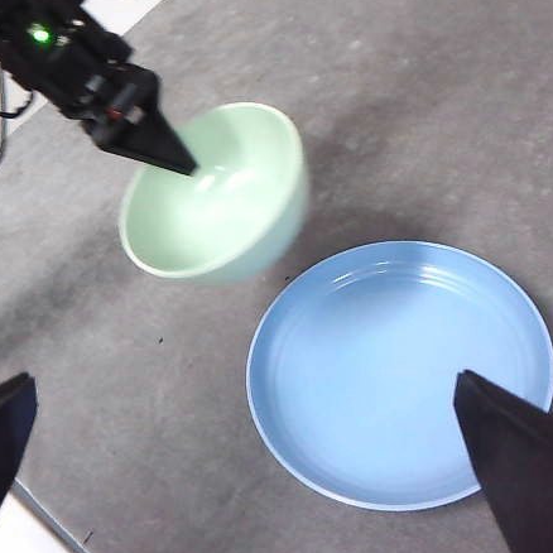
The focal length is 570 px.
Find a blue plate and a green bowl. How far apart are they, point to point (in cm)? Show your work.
Blue plate: at (398, 375), depth: about 39.5 cm
Green bowl: at (215, 200), depth: about 45.7 cm
Difference across the image: about 18.2 cm
Depth difference = 45.7 - 39.5 = 6.2 cm
Distance = sqrt(difference across the image^2 + depth difference^2) = sqrt(18.2^2 + 6.2^2) = 19.2 cm
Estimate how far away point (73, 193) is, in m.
0.682
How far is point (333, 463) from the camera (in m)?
0.369
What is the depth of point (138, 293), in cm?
53.6
